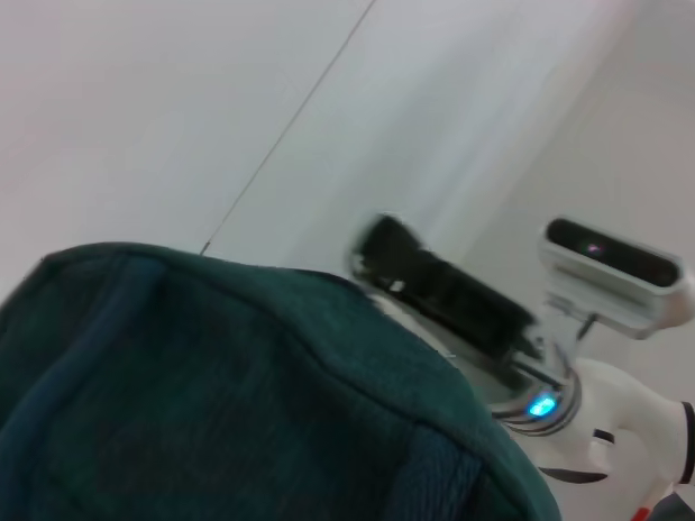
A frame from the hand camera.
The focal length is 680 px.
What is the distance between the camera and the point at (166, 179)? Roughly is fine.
about 61 centimeters
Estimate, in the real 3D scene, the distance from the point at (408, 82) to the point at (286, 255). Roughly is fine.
about 27 centimeters
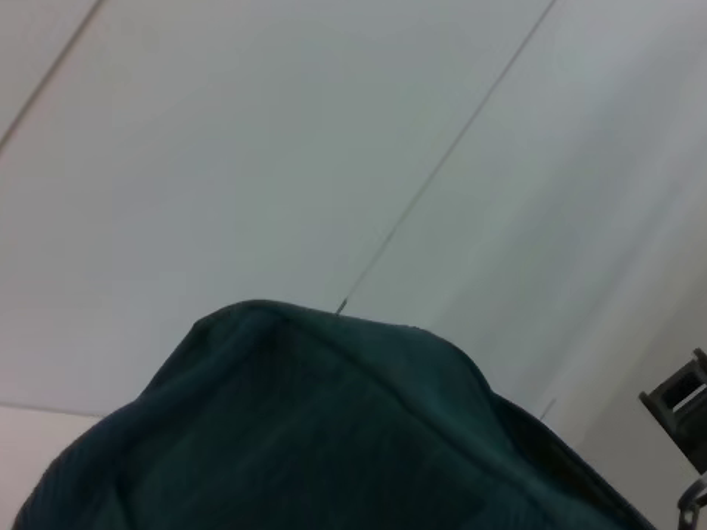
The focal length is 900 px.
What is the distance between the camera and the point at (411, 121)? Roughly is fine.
about 68 centimeters
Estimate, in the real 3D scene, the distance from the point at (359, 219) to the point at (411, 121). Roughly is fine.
about 9 centimeters
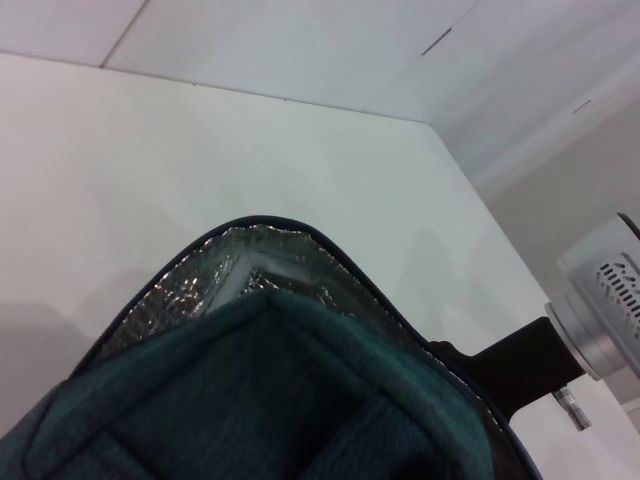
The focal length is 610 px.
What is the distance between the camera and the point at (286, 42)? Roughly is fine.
about 55 centimeters
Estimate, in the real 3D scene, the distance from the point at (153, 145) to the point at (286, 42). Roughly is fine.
about 17 centimeters
